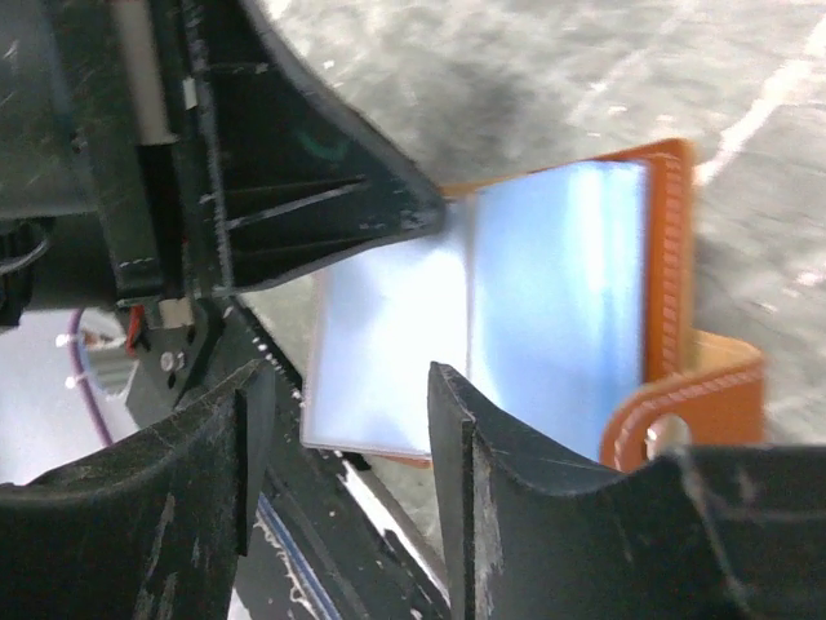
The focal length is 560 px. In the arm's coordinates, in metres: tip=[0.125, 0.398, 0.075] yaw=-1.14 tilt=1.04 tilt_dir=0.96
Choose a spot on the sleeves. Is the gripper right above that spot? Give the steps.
Sleeves: pixel (550, 296)
Spot straight below the gripper: (475, 356)
Error right in the picture ≈ 0.037 m
Error up in the picture ≈ 0.021 m
Picture right, in the arm's axes = (cos(yaw), sin(yaw)) = (cos(-1.14), sin(-1.14)) = (0.418, -0.909)
Picture up, in the arm's axes = (-sin(yaw), cos(yaw)) = (0.909, 0.418)
Move = error right · picture right + error up · picture up = 0.037 · (0.418, -0.909) + 0.021 · (0.909, 0.418) = (0.035, -0.025) m
New position = tip + move = (0.125, 0.398) + (0.035, -0.025) = (0.160, 0.373) m
Distance to move = √(0.035² + (-0.025)²) = 0.043 m
Lined up (within 0.02 m)? 0.043 ≥ 0.02, so no
